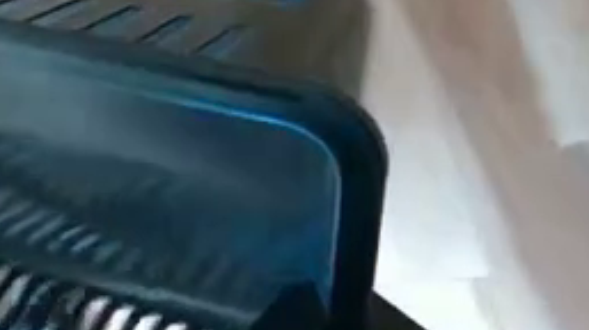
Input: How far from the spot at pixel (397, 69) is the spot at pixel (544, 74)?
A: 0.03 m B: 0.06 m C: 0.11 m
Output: B
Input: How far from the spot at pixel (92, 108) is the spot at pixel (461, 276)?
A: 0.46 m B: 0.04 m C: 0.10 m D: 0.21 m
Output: D
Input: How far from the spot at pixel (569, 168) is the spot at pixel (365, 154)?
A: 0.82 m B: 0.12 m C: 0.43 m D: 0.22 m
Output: D
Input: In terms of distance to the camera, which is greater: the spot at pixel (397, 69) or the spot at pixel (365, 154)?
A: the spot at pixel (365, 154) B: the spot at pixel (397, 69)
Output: B
